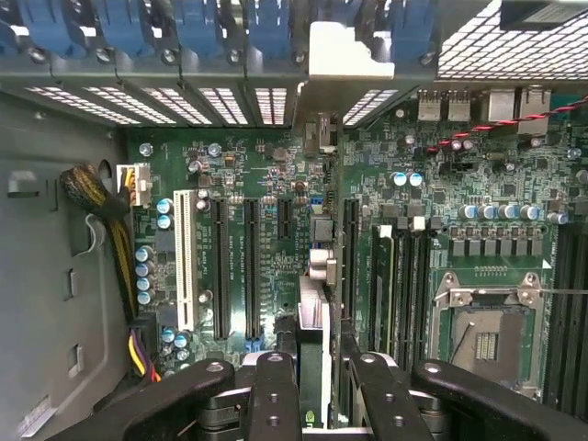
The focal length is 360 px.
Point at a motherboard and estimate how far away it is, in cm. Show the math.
Pixel: (447, 250)
Endpoints: (133, 227), (556, 253)
Size in the image = sqrt((556 - 133)**2 + (253 - 227)**2) = 424 px
True size ~ 27.6 cm
Depth = focal length * true size / size in the image = 360 * 27.6 / 424 = 23.4 cm
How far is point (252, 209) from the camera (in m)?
0.22
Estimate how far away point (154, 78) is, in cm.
11.7
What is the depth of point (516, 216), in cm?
23.3
